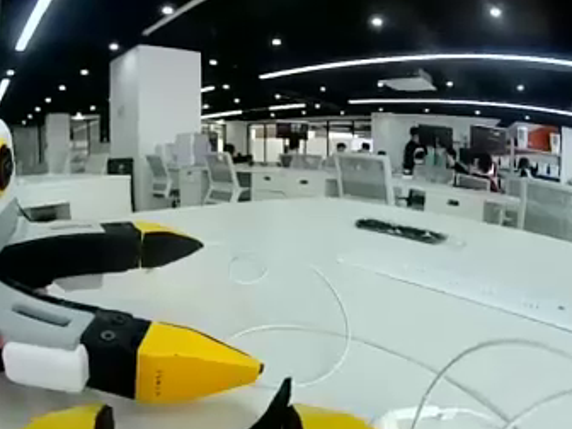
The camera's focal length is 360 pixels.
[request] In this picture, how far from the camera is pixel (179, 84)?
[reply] Around 440 centimetres.
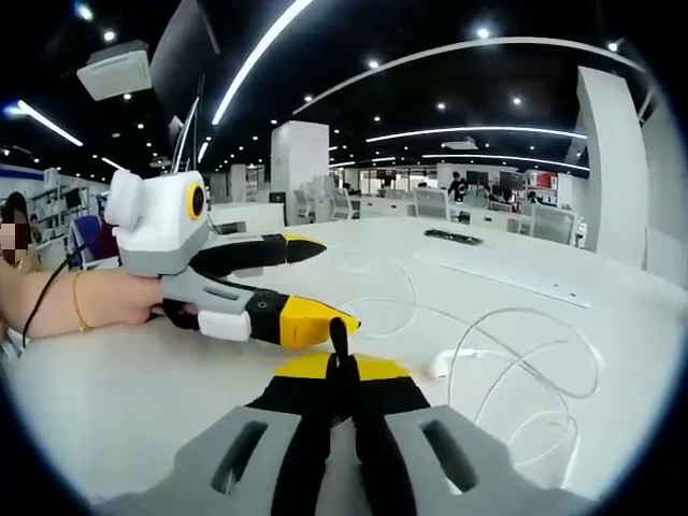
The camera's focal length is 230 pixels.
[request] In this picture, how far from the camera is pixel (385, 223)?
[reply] Around 75 centimetres.
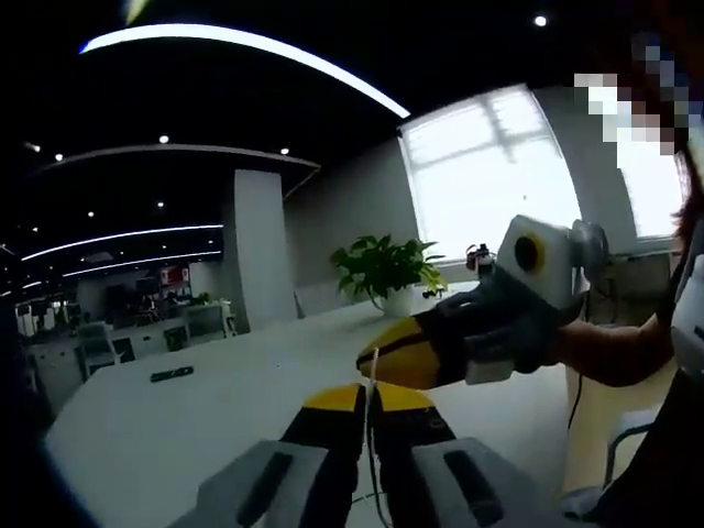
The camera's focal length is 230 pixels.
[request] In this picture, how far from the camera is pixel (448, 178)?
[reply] Around 217 centimetres.
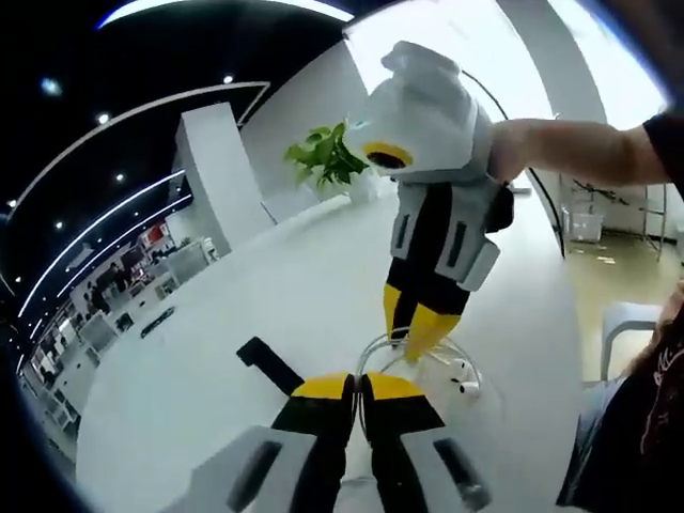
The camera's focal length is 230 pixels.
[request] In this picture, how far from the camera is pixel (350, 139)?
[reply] Around 11 centimetres.
